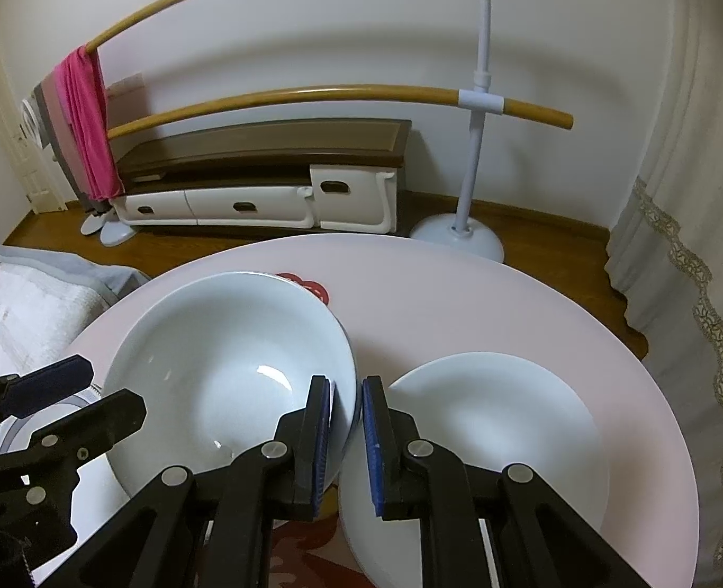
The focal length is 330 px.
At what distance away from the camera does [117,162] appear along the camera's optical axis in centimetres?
124.2

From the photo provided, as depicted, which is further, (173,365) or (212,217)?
(212,217)

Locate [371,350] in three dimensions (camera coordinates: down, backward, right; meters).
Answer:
(0.036, -0.205, 0.006)

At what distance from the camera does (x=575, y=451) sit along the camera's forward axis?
0.11m

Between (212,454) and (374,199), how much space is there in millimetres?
1019

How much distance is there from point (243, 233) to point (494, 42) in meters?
1.27

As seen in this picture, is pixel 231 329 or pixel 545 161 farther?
pixel 545 161

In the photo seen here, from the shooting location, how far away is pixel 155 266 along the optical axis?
4.212 feet

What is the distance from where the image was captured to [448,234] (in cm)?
118.7

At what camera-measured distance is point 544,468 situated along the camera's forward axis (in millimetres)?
117

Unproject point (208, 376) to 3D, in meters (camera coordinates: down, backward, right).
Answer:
(0.046, -0.165, -0.086)

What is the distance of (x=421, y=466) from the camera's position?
7.1cm

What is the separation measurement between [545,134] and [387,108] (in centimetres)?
63.7

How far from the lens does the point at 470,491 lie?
61 millimetres

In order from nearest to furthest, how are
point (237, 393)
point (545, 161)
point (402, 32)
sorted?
point (237, 393), point (402, 32), point (545, 161)

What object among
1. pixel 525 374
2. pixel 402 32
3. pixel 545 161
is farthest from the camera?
pixel 545 161

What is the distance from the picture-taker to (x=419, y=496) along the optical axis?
0.07 m

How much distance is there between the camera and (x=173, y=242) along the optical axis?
1384mm

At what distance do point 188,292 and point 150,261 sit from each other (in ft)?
4.85

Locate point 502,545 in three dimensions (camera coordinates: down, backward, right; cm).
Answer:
(5.7, -5.2, 3.3)

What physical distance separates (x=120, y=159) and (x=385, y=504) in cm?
190.5

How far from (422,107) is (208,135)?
0.92 m

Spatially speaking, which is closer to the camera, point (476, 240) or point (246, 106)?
point (246, 106)
